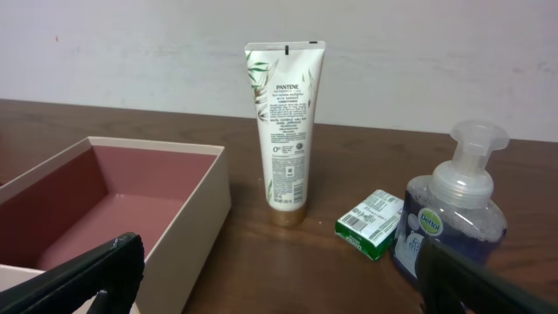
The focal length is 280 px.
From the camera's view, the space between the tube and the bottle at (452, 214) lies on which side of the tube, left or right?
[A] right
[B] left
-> A
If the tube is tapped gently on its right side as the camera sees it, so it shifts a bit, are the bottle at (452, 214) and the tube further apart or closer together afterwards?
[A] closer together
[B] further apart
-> B
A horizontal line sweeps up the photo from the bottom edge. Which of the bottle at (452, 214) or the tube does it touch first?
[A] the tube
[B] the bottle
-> B
